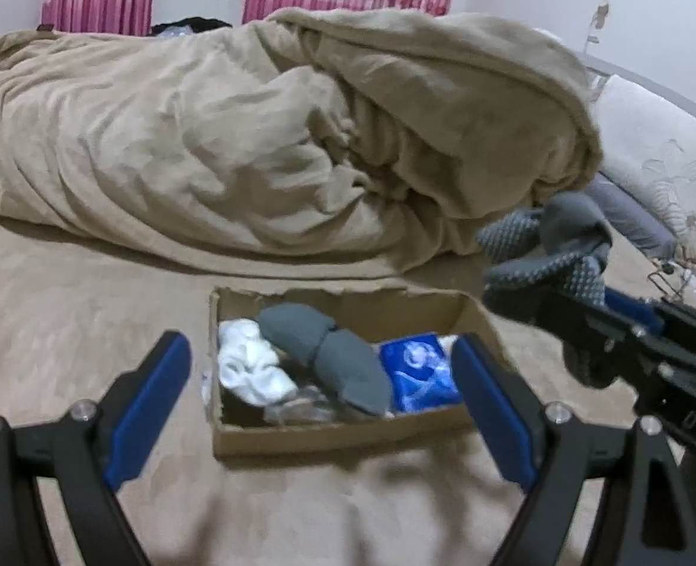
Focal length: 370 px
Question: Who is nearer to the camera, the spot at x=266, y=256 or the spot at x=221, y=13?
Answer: The spot at x=266, y=256

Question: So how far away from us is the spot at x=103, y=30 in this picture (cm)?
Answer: Approx. 162.8 centimetres

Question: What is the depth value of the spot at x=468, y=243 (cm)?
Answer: Approx. 52.7 centimetres

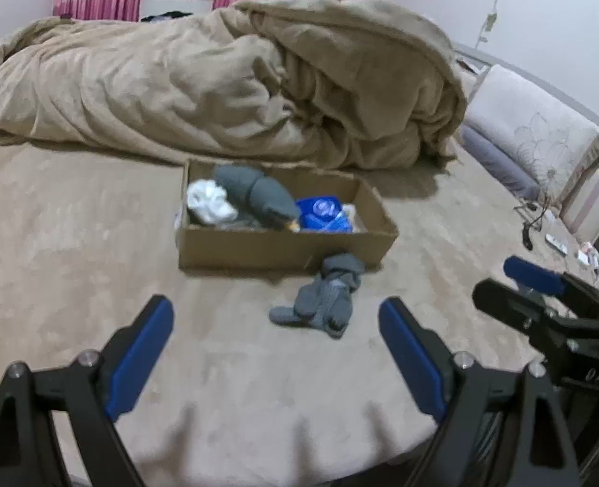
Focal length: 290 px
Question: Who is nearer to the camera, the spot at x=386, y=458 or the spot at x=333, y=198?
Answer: The spot at x=386, y=458

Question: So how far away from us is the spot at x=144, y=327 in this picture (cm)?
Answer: Approx. 8.6 centimetres

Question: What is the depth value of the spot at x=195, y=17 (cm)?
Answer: Approx. 49.8 centimetres

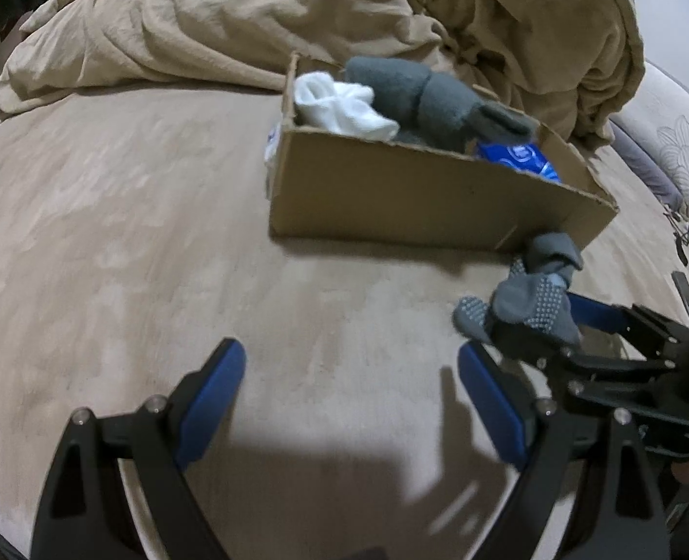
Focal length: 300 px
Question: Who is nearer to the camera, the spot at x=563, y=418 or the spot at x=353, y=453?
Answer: The spot at x=563, y=418

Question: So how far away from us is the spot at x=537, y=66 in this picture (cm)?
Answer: Approx. 25.6 centimetres

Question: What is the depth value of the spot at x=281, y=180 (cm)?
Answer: Approx. 12.0 centimetres

